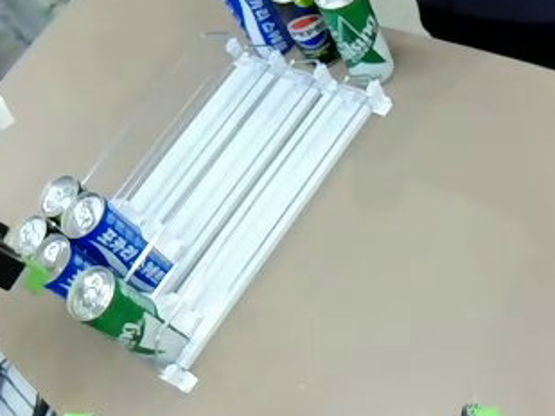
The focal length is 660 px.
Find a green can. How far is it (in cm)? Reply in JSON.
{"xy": [343, 4], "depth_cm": 63.4}
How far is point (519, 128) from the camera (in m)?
0.635
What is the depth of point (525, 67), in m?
0.668
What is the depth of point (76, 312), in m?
0.550
